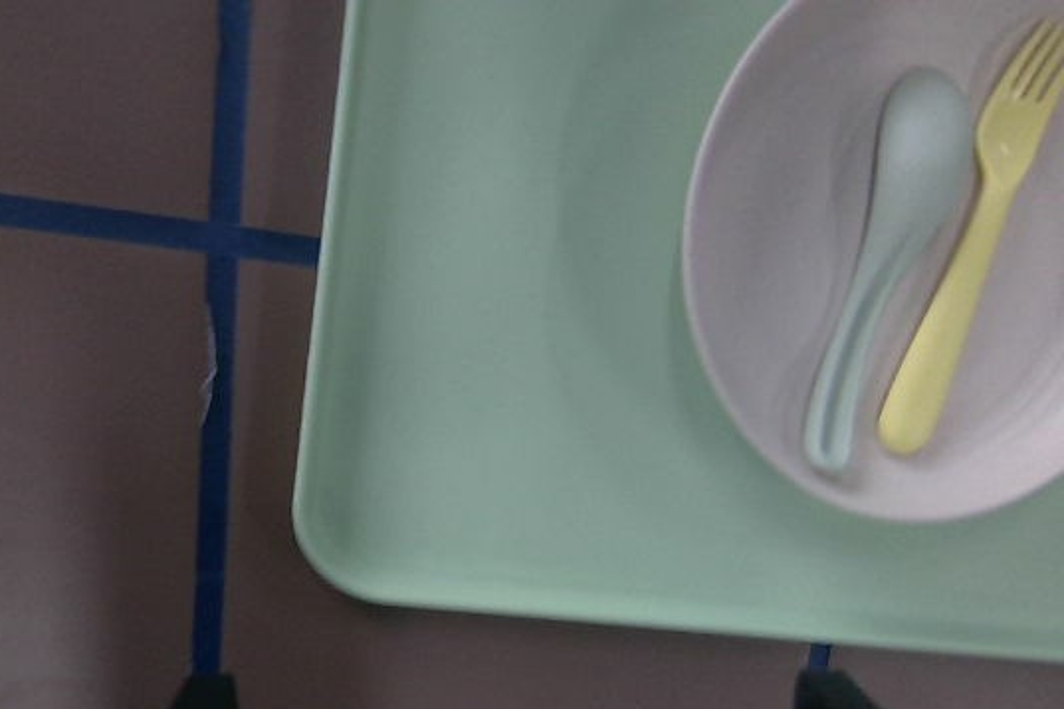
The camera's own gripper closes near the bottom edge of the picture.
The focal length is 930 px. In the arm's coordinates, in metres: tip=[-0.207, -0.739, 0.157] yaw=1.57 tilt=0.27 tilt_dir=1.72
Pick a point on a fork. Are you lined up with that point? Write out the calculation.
Fork: at (1017, 109)
Where the gripper would land: (373, 520)
Offset right in the image ≈ 0.223 m
Offset up in the image ≈ 0.131 m
Image right, in the arm's axes = (cos(yaw), sin(yaw)) = (cos(1.57), sin(1.57)) = (0.001, 1.000)
Image up, in the arm's axes = (-sin(yaw), cos(yaw)) = (-1.000, 0.001)
Move = offset right × image right + offset up × image up = 0.223 × (0.001, 1.000) + 0.131 × (-1.000, 0.001) = (-0.131, 0.223) m
New position = tip + move = (-0.207, -0.739) + (-0.131, 0.223) = (-0.338, -0.516) m
Distance to move = √((-0.131)² + 0.223²) = 0.259 m
Lined up (within 0.02 m)? 0.259 ≥ 0.02, so no
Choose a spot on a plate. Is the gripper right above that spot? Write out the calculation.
Plate: at (779, 189)
Where the gripper would land: (373, 520)
Offset right in the image ≈ 0.137 m
Offset up in the image ≈ 0.104 m
Image right, in the arm's axes = (cos(yaw), sin(yaw)) = (cos(1.57), sin(1.57)) = (0.001, 1.000)
Image up, in the arm's axes = (-sin(yaw), cos(yaw)) = (-1.000, 0.001)
Move = offset right × image right + offset up × image up = 0.137 × (0.001, 1.000) + 0.104 × (-1.000, 0.001) = (-0.104, 0.137) m
New position = tip + move = (-0.207, -0.739) + (-0.104, 0.137) = (-0.311, -0.602) m
Distance to move = √((-0.104)² + 0.137²) = 0.172 m
Lined up (within 0.02 m)? 0.172 ≥ 0.02, so no
